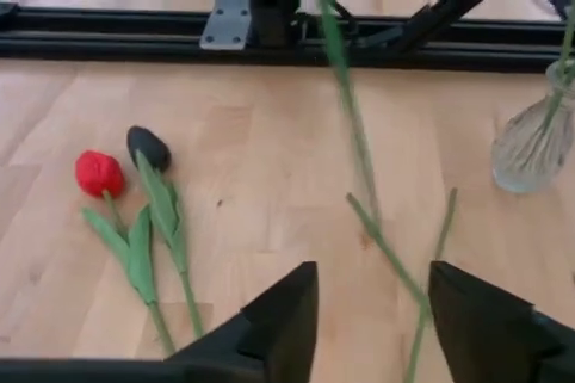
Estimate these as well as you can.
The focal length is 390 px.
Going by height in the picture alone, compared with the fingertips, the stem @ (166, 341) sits lower.
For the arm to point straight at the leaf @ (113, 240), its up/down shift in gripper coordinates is 2.7 inches down.
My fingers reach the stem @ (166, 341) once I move 5.3 inches to the left, 4.8 inches down and 5.3 inches forward.
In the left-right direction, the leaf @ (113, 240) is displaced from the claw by 7.6 inches to the left.
